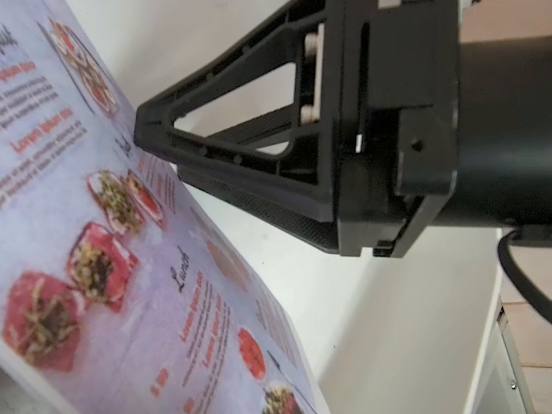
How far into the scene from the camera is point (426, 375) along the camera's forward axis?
0.235 meters

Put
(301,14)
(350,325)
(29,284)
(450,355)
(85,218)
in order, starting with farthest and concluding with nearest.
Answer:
(350,325), (450,355), (301,14), (85,218), (29,284)

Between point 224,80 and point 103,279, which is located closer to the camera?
point 103,279

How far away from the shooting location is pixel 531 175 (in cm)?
13.1

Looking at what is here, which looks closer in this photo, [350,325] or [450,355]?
[450,355]

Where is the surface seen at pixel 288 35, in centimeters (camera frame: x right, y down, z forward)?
(0.3, -5.1, 14.6)

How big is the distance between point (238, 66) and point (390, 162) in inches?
2.40

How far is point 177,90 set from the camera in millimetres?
159

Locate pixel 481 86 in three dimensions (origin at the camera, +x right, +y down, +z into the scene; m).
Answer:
(0.057, -0.031, 0.134)

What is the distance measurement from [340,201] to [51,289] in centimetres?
8.4

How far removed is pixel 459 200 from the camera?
0.138 meters

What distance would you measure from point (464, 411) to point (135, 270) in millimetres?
184

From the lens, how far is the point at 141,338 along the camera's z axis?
0.326 ft

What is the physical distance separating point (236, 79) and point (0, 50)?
0.248 feet

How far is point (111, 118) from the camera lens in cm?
14.8

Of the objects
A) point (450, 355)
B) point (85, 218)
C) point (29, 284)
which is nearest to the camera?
point (29, 284)

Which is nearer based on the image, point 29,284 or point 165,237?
point 29,284

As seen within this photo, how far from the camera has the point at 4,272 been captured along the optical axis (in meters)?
0.075

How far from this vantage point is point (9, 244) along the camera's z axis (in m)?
0.079

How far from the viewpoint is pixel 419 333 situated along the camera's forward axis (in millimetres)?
257

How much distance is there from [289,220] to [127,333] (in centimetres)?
7.7

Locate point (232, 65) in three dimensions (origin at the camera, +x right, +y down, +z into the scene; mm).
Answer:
(-16, -45, 153)

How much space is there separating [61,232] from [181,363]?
0.044m
